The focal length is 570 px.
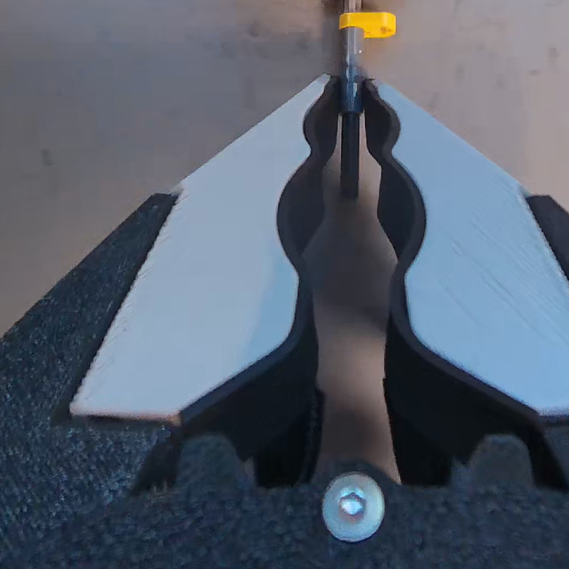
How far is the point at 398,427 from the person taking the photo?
0.153 meters

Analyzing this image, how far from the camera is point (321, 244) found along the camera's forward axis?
0.151m

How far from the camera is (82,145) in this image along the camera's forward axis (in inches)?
6.02

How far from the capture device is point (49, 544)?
0.059m

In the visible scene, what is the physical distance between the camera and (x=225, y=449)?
6.7cm

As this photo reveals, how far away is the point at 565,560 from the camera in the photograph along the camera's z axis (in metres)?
0.053

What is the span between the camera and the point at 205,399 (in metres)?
0.072

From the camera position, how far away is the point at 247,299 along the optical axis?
0.265 feet

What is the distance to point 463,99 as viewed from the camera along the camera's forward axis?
144 millimetres
